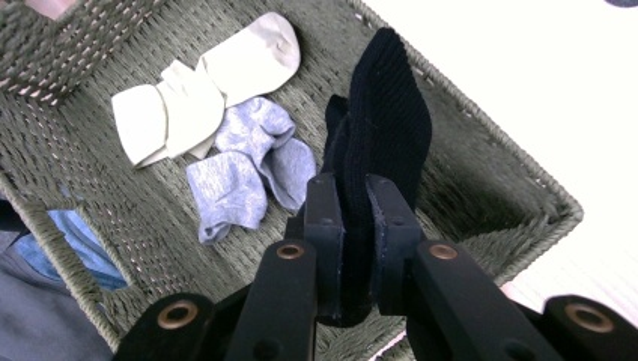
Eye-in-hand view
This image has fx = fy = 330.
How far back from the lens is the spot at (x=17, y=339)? approximately 12.4 in
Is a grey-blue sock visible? yes
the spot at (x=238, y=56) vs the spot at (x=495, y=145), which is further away the spot at (x=238, y=56)
